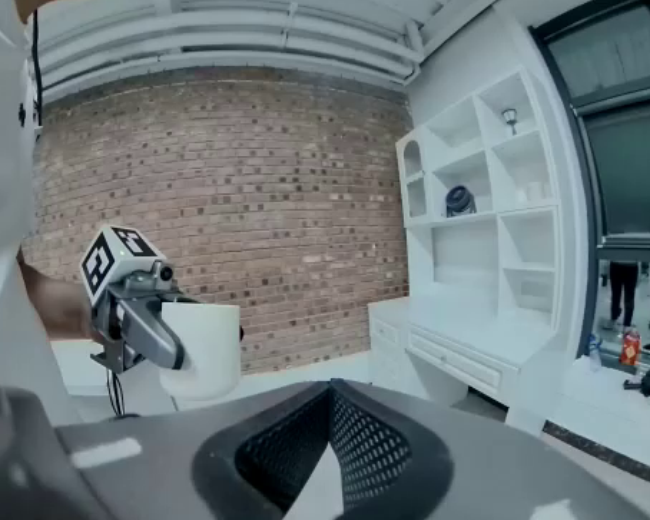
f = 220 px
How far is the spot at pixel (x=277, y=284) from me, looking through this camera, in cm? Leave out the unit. 138.7
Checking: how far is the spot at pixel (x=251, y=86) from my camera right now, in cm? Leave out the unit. 131.7
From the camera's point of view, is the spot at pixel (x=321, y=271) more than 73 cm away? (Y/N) Y.
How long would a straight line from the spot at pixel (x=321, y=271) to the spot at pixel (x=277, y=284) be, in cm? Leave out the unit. 31.4
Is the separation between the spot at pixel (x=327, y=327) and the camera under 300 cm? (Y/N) Y.
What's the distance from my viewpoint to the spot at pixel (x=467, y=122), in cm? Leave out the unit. 112.2
